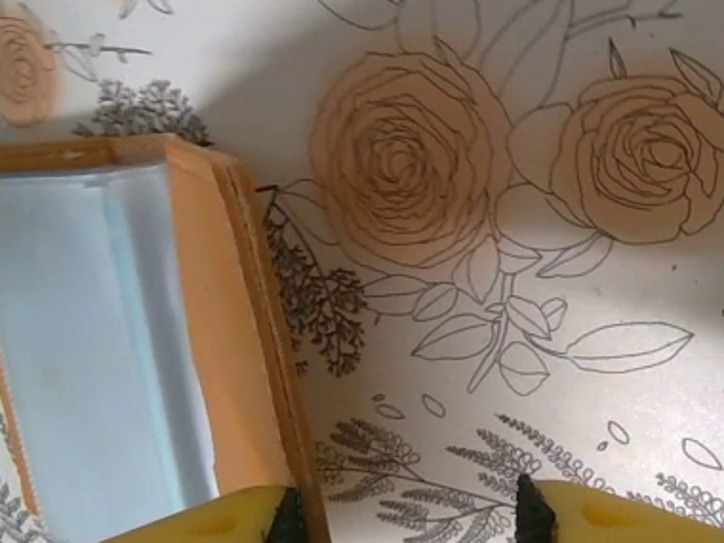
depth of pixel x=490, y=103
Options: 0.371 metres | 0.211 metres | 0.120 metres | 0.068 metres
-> 0.120 metres
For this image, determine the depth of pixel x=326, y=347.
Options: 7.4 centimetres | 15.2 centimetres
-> 15.2 centimetres
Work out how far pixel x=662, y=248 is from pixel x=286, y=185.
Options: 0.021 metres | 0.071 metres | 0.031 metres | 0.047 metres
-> 0.071 metres
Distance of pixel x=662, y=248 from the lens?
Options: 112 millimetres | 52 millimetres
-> 112 millimetres
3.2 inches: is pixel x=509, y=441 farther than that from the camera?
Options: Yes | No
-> Yes
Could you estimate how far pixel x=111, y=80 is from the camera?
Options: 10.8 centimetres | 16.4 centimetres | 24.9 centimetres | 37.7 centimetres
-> 16.4 centimetres
